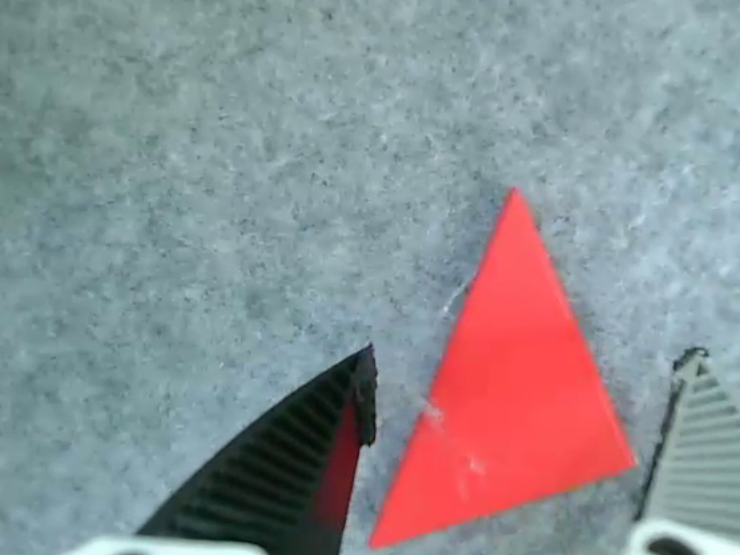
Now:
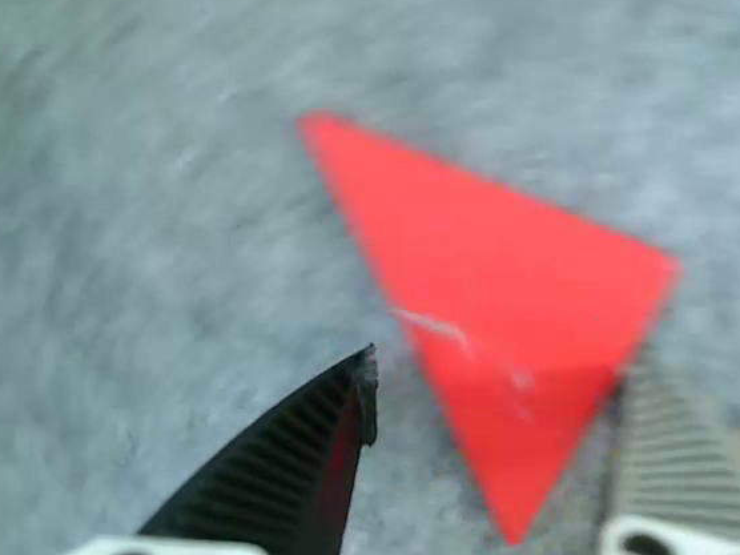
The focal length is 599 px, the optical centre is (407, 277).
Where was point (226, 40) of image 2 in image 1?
[326, 79]
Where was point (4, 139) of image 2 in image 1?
[121, 125]
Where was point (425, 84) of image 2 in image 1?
[480, 140]
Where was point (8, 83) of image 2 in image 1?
[135, 80]
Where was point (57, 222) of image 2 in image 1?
[150, 201]
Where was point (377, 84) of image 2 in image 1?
[441, 134]
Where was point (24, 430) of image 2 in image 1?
[74, 376]
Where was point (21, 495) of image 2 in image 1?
[56, 435]
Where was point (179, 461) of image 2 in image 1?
[207, 423]
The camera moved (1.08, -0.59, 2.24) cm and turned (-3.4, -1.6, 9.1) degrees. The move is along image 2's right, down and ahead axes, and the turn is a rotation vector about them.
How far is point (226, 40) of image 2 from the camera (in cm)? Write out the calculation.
Same point in image 1: (326, 79)
Lens distortion: small
Without the rotation = (326, 79) rotated by (3.4, 1.6, -9.1) degrees = (308, 54)
Disparity in x = 308 − 226 = 82 px
Pixels from centre = 308 − 407 = -99 px
Depth = (focal length × move right − pixels from centre × move ahead) / disparity = (599 × 1.08 − (-99) × 2.24) / 82 = (646.92 − (-221.76)) / 82 = 868.68 / 82 = 10.6 cm
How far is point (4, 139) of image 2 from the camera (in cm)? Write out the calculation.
Same point in image 1: (121, 125)
Lens distortion: small
Without the rotation = (121, 125) rotated by (3.4, 1.6, -9.1) degrees = (114, 135)
Disparity in x = 114 − 4 = 110 px
Pixels from centre = 114 − 407 = -293 px
Depth = (focal length × move right − pixels from centre × move ahead) / disparity = (599 × 1.08 − (-293) × 2.24) / 110 = (646.92 − (-656.32)) / 110 = 1303.24 / 110 = 11.8 cm
